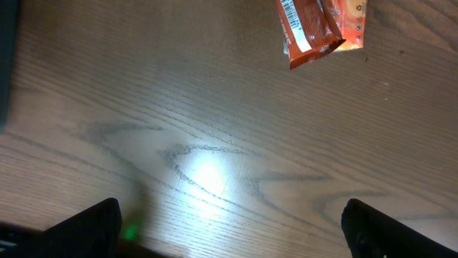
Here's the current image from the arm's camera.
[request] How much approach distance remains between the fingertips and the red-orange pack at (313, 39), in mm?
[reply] Approximately 144 mm.
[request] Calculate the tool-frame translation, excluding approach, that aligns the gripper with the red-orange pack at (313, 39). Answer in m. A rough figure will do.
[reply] 0.07 m right; 0.05 m up.
